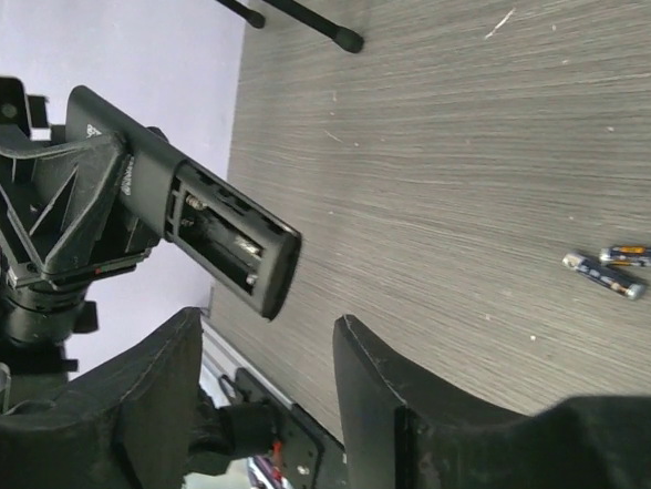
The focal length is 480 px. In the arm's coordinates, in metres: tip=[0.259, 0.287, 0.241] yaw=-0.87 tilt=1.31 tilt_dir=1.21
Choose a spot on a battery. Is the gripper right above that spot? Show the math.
Battery: pixel (588, 266)
Going straight down, the gripper lands at: (631, 324)
Offset right in the picture ≈ -0.014 m
Offset up in the picture ≈ 0.033 m
Picture right, in the arm's axes = (cos(yaw), sin(yaw)) = (cos(-0.87), sin(-0.87)) = (0.645, -0.764)
Picture up, in the arm's axes = (-sin(yaw), cos(yaw)) = (0.764, 0.645)
Move = offset right · picture right + offset up · picture up = -0.014 · (0.645, -0.764) + 0.033 · (0.764, 0.645) = (0.016, 0.032) m
Target = tip + move = (0.259, 0.287) + (0.016, 0.032) = (0.275, 0.319) m
Length of the move = √(0.016² + 0.032²) = 0.036 m
Lined up (within 0.02 m)? 0.036 ≥ 0.02, so no
